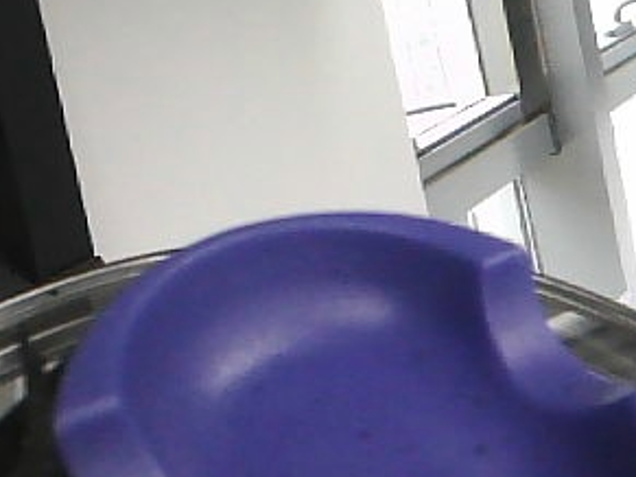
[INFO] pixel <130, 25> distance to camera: 615 millimetres
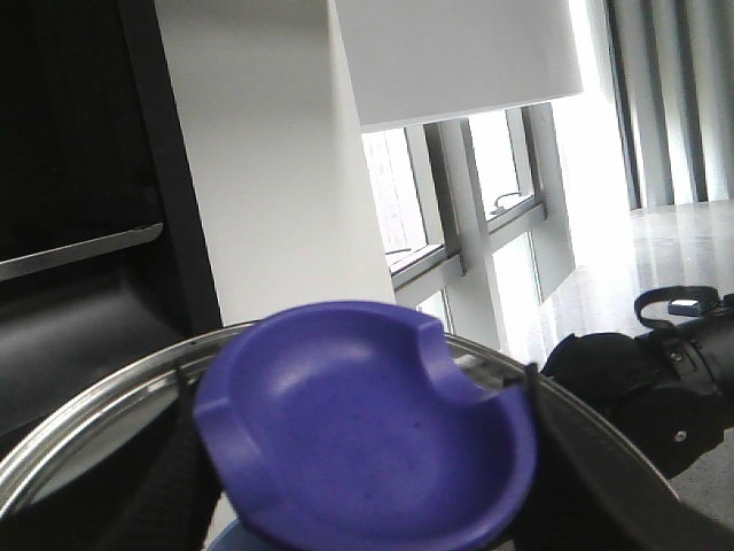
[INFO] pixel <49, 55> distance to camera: 459 millimetres
